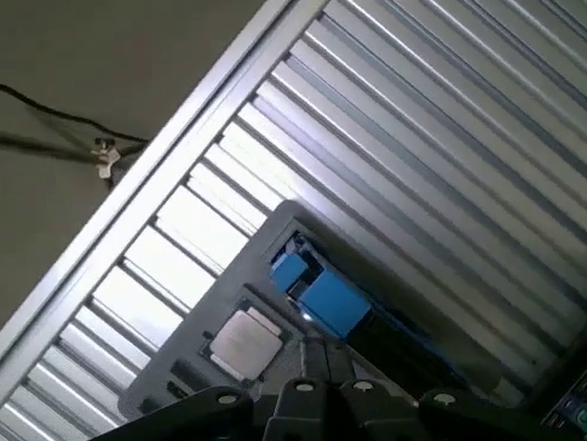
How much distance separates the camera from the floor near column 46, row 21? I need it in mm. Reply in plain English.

The floor near column 46, row 21 has a depth from the camera of 1122 mm.

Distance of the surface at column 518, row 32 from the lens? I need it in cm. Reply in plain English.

Measured from the camera, the surface at column 518, row 32 is 36.3 cm away.

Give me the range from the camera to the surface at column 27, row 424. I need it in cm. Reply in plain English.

Relative to the camera, the surface at column 27, row 424 sits at a depth of 36.3 cm.

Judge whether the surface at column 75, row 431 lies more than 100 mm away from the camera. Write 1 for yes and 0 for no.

1

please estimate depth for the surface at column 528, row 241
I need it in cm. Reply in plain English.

The distance from the camera to the surface at column 528, row 241 is 36.7 cm.

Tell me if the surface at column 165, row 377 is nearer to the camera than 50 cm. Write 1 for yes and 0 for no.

1

